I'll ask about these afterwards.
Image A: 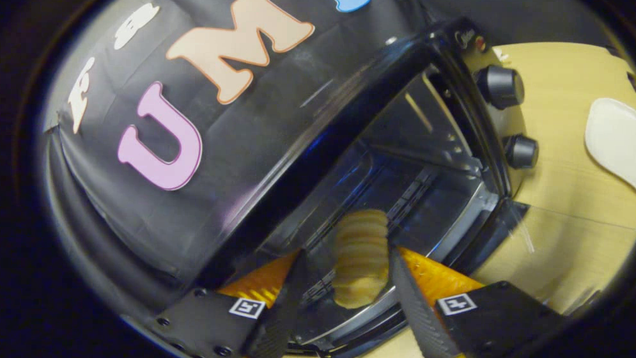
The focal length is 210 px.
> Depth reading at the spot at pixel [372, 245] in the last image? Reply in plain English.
14.4 cm.
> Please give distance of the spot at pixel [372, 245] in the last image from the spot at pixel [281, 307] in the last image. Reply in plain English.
~8.9 cm
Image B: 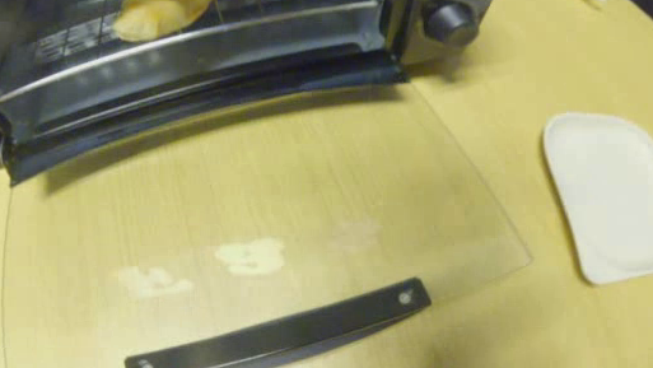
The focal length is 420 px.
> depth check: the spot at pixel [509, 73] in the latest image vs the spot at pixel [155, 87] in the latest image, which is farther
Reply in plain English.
I'd go with the spot at pixel [509, 73] in the latest image.
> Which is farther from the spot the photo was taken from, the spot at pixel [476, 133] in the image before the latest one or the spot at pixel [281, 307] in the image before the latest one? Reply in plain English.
It would be the spot at pixel [476, 133] in the image before the latest one.
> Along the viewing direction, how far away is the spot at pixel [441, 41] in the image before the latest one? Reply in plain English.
I'd say 7.2 cm.
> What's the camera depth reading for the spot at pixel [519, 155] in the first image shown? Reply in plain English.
10.3 cm.
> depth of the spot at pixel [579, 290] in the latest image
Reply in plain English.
That's 22.1 cm.
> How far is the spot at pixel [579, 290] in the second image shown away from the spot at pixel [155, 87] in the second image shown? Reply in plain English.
Looks like 30.3 cm.
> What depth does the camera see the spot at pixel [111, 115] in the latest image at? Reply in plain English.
22.5 cm from the camera.
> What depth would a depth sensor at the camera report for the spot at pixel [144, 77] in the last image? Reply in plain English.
23.7 cm, roughly.
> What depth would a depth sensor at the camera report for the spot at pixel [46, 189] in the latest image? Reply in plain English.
Approximately 24.1 cm.
